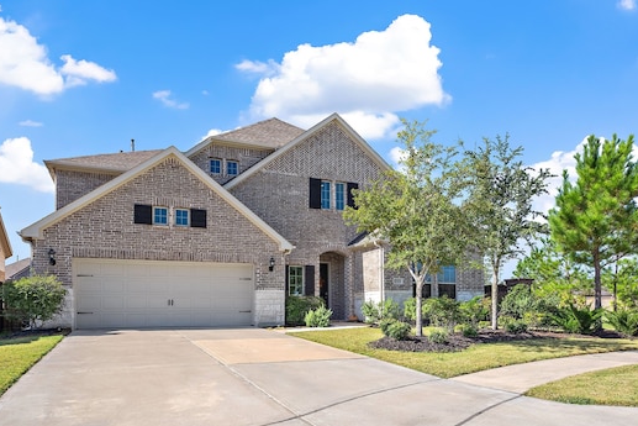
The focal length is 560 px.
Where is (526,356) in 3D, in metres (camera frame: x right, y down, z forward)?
(4.47, 3.08, 11.86)

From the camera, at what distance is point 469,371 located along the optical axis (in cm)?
993

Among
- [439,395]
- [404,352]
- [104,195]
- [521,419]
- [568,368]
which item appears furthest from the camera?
[104,195]

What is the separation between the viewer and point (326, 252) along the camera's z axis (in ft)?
78.0

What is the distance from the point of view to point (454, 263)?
14.5 metres

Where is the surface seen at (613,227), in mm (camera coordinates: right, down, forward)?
(10161, 512, 18809)

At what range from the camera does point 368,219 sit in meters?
14.4

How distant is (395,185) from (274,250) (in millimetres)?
6769

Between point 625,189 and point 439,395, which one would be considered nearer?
point 439,395

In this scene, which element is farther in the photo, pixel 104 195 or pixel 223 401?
pixel 104 195

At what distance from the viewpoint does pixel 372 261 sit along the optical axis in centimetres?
2242

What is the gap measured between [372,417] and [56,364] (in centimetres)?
671

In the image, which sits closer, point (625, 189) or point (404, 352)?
point (404, 352)

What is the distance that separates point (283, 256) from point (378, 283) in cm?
413

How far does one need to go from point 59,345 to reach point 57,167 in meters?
10.5

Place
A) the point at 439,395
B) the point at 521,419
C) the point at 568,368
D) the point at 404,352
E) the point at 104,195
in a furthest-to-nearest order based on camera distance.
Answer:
the point at 104,195
the point at 404,352
the point at 568,368
the point at 439,395
the point at 521,419

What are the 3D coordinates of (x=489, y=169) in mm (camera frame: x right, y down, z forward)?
(5448, -1380, 17568)

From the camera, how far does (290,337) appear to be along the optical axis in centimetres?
1580

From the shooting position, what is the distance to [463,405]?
724 cm

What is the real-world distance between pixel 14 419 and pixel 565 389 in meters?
7.36

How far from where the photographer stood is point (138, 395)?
788cm

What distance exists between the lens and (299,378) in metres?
9.17

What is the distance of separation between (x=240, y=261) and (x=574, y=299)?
14.1 m
